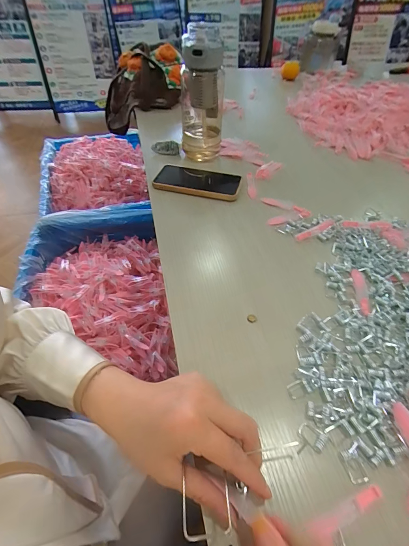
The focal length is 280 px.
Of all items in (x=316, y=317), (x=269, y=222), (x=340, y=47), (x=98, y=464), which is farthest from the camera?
(x=340, y=47)

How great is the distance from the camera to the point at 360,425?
0.255 meters

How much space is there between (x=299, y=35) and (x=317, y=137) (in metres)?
1.850

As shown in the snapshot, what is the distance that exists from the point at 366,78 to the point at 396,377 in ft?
3.714

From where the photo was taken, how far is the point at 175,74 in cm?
73.3

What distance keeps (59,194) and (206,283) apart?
832 millimetres

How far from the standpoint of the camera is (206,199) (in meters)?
0.497

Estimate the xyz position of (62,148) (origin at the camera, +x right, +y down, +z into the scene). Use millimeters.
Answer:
(-655, -575, 1304)

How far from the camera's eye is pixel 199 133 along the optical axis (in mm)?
561

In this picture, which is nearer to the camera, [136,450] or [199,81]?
[136,450]

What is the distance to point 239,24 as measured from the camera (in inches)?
75.95

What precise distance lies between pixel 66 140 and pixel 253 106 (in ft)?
2.988

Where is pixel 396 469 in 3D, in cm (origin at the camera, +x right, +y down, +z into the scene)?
(16.3, 16.7, 24.0)

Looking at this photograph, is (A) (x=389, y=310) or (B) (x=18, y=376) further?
(A) (x=389, y=310)

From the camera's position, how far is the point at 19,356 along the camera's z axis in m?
0.283

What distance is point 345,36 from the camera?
1.943 meters

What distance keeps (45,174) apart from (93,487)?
3.898ft

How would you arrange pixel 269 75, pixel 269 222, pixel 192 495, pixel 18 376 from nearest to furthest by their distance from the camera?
pixel 192 495 < pixel 18 376 < pixel 269 222 < pixel 269 75

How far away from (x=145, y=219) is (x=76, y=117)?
6.525ft

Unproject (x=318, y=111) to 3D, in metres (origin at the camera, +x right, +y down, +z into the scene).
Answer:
(0.285, -0.405, 0.710)

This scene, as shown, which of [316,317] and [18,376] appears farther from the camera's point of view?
[316,317]

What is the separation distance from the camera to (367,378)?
28.4cm

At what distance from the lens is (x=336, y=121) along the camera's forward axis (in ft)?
2.228
